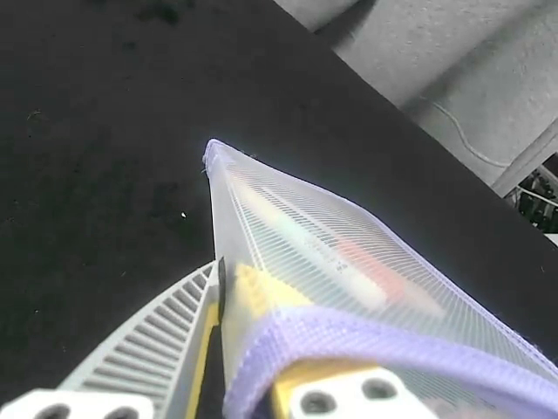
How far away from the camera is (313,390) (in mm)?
74

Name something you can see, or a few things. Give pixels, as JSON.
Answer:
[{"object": "pouch wall", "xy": [305, 253]}]

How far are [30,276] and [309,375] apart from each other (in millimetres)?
227

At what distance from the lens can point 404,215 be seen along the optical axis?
359 millimetres

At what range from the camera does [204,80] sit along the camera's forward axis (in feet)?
1.148

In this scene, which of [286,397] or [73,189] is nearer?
[286,397]

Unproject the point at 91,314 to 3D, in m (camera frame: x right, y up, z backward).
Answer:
(-0.112, -0.070, -0.252)

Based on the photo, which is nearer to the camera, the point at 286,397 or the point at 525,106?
the point at 286,397

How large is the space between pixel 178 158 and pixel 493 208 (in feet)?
0.996

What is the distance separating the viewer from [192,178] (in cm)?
31.0

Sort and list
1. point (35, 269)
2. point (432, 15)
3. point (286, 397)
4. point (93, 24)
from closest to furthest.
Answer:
point (286, 397)
point (35, 269)
point (93, 24)
point (432, 15)

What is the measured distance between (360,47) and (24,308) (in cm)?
48.7

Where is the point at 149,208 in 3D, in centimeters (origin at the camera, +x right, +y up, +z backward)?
(-8.7, -0.3, -29.0)

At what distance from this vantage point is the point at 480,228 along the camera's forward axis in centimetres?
37.7

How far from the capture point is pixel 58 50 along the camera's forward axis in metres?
0.318

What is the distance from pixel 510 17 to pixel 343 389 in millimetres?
548

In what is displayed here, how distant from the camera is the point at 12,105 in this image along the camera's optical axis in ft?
0.948

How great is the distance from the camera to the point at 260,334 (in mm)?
97
